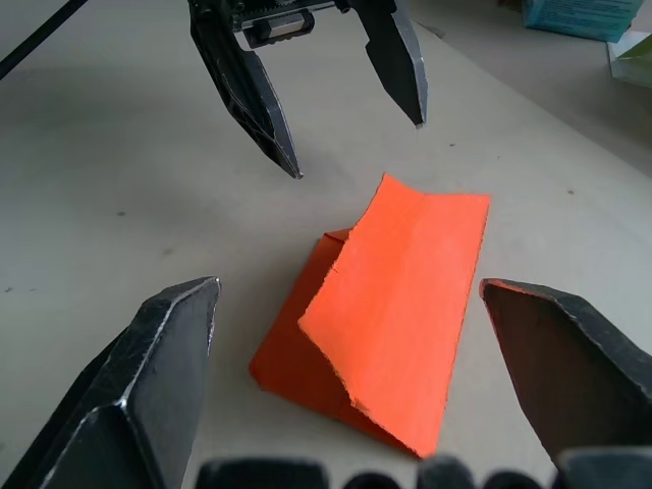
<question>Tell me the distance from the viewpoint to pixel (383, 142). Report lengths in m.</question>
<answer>Pixel (383, 142) sits about 0.258 meters away.</answer>
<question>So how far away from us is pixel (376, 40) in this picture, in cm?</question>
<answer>Close to 20.2 centimeters.</answer>
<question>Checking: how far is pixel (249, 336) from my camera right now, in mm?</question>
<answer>It's 160 millimeters away.</answer>
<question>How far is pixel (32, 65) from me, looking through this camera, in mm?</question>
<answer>Pixel (32, 65) sits about 275 millimeters away.</answer>
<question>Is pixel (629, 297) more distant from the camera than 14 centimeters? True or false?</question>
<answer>True</answer>
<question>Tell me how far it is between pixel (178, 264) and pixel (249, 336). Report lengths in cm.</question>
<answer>About 5.0 centimeters.</answer>
